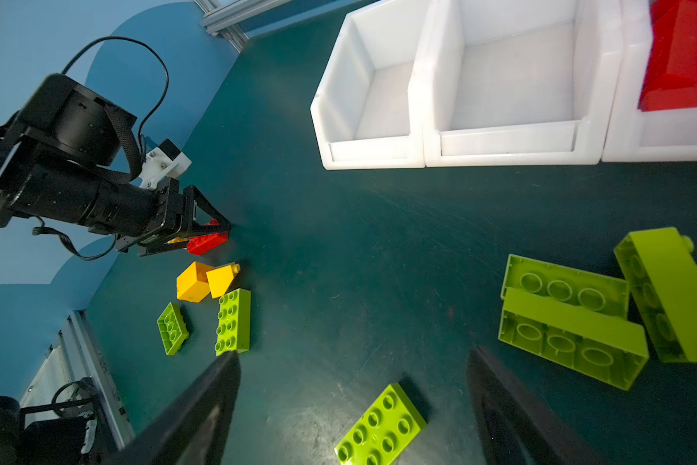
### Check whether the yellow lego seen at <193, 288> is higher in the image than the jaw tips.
Yes.

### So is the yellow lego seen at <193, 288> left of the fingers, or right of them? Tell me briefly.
Left, that's it.

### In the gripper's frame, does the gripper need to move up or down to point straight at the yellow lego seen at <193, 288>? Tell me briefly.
You'd move down.

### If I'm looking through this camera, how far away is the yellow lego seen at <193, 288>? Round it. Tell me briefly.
Depth: 14 inches.

